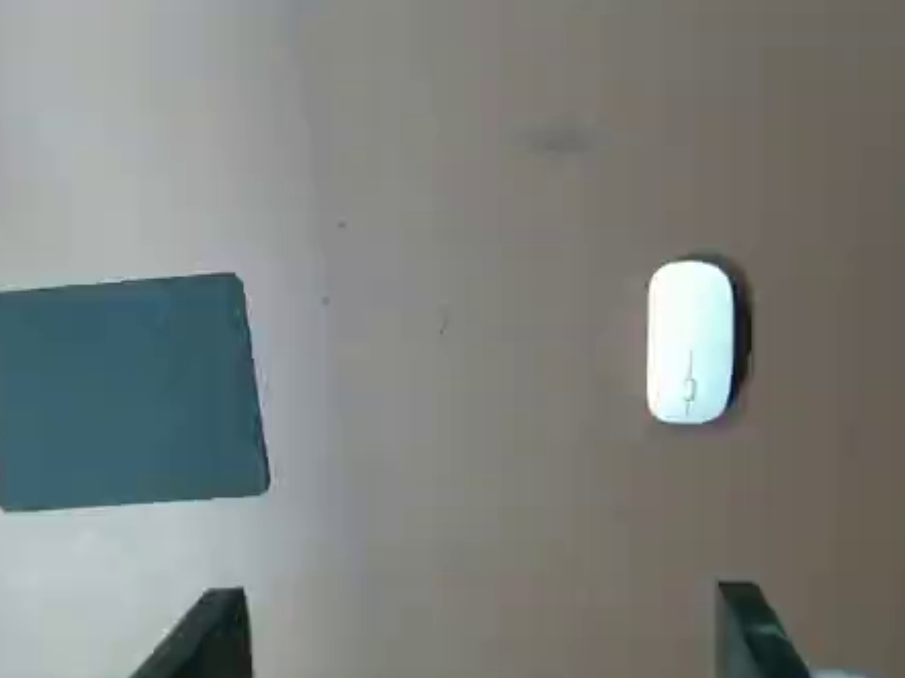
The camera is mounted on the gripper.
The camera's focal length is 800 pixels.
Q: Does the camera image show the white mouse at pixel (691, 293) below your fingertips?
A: no
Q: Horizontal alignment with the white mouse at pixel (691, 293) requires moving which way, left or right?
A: right
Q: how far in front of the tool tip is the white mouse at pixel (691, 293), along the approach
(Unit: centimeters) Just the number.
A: 38.4
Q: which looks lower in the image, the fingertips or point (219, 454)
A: the fingertips
